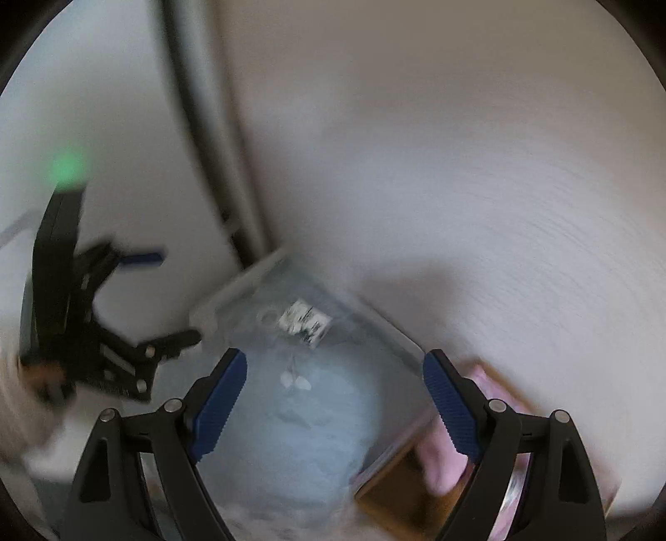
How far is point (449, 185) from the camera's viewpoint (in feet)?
0.492

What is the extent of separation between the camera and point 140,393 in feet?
0.465

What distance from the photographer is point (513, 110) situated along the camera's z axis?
87mm

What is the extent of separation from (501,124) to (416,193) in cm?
8.7

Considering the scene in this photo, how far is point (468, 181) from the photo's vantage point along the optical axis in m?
0.137

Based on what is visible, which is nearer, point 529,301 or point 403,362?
point 529,301

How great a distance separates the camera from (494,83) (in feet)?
0.276

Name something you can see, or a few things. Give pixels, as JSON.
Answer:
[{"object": "green light", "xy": [67, 169]}, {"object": "box", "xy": [400, 487]}]

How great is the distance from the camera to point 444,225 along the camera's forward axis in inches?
6.86

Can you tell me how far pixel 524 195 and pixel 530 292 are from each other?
6.9 centimetres

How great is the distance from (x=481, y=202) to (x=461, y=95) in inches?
2.69

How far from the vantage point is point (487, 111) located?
0.099 m

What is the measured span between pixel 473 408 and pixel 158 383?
0.432 meters

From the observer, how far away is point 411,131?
14.6 cm

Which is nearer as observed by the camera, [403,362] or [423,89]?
[423,89]

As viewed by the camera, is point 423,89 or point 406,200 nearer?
point 423,89

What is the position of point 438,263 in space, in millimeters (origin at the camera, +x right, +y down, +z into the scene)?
(88, -9, 201)

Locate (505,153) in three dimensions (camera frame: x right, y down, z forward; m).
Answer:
(0.096, -0.067, 0.106)
